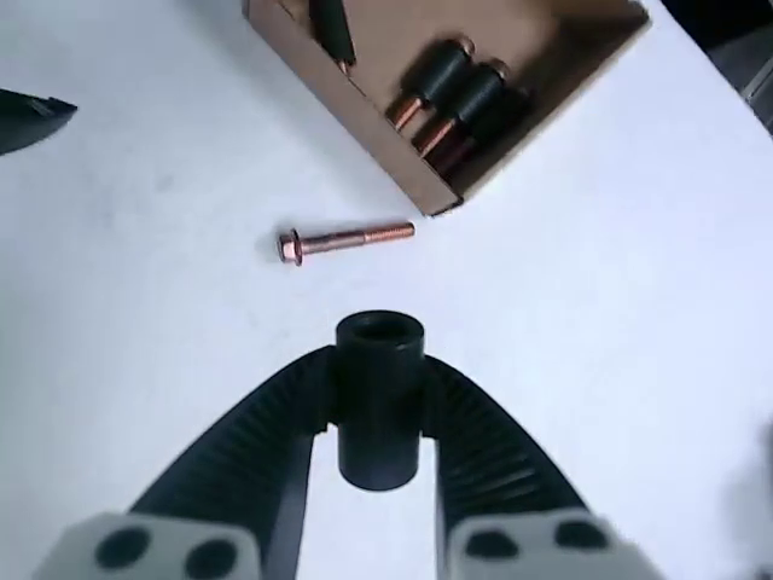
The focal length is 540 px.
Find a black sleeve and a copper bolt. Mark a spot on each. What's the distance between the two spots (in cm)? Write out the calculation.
Black sleeve: pixel (381, 412), depth ≈ 12.5 cm
Copper bolt: pixel (344, 239), depth ≈ 28.6 cm
Offset across the image ≈ 6.0 cm
Depth offset = 28.6 − 12.5 = 16.1 cm
Straight-line distance = √(offset across the image² + depth offset²) = √(6.0² + 16.1²) = 17.2 cm
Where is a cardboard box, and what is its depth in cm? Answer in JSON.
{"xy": [364, 127], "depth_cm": 27.9}
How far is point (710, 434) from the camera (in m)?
0.343
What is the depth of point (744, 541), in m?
0.343
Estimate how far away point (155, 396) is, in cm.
26.5
